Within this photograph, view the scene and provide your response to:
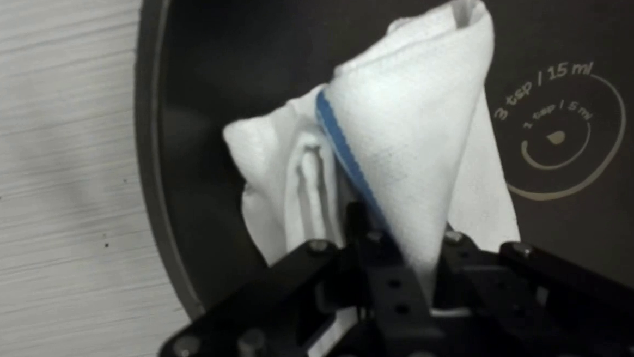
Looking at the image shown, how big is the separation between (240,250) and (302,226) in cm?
2.7

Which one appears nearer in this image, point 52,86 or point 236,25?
point 236,25

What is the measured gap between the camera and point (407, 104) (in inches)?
4.96

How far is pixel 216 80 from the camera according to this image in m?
0.140

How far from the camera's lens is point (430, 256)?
0.128 m

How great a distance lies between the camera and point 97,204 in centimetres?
18.1

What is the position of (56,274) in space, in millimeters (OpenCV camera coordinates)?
(-127, 47, 195)

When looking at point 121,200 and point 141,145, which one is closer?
point 141,145

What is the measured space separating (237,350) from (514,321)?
5.9cm

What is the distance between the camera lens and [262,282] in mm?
104

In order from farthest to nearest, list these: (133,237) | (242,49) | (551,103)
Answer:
(133,237)
(551,103)
(242,49)

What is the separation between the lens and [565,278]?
4.30 inches

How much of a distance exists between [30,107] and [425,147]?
0.156 metres

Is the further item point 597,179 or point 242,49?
point 597,179

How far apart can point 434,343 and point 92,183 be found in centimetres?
16.0

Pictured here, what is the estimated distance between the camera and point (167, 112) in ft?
0.399

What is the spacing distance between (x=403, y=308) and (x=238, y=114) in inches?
3.91

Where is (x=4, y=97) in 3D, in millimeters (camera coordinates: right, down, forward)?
(-126, -33, 161)

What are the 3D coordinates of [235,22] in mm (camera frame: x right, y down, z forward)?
(-28, -54, 138)

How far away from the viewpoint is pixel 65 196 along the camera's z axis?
17.9cm

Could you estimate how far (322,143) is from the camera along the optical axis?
157 mm

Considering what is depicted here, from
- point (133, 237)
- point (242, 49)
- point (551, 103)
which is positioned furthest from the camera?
point (133, 237)

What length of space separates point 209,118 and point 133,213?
72 millimetres
